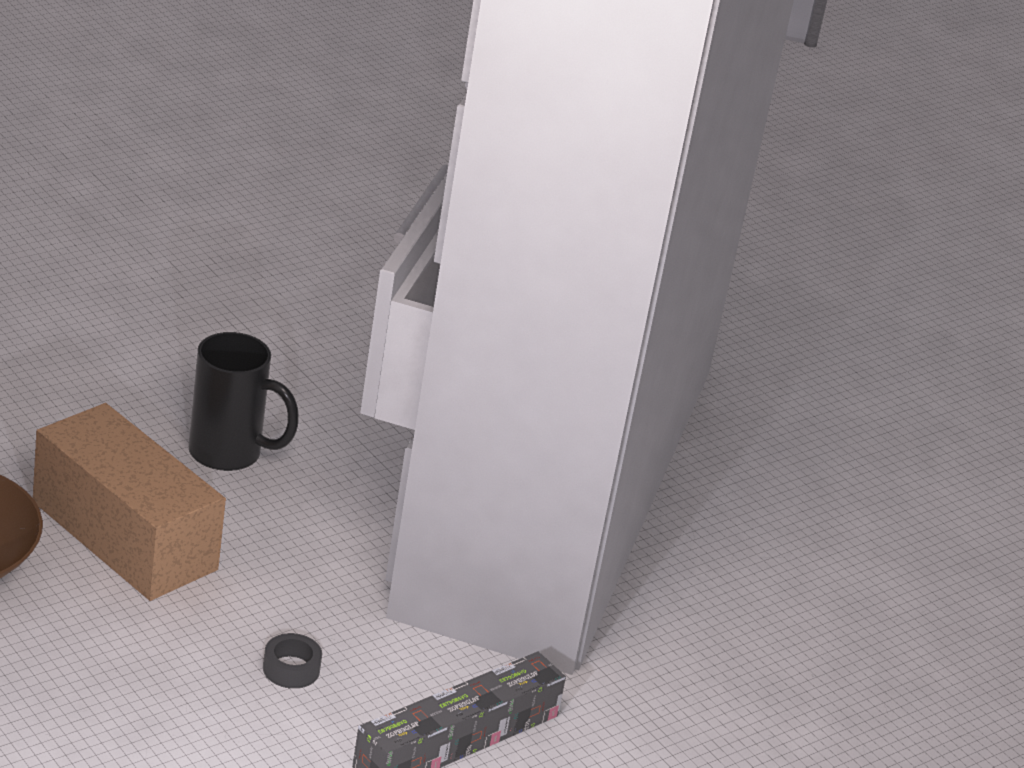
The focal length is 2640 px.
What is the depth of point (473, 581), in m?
2.184
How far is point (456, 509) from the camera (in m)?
2.150
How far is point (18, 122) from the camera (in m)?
2.823
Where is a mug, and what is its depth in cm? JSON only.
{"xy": [234, 402], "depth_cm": 232.6}
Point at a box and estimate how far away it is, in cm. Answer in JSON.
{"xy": [463, 717], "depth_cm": 207.4}
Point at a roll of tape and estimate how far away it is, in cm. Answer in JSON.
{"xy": [289, 671], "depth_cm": 213.0}
